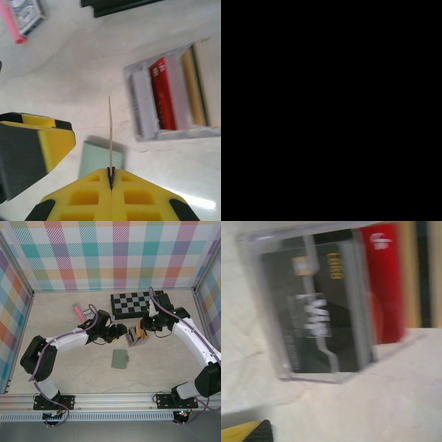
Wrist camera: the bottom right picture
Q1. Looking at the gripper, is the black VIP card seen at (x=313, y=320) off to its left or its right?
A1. left

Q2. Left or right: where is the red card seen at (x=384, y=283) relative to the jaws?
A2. right

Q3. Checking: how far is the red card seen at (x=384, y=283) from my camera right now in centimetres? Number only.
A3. 18.3

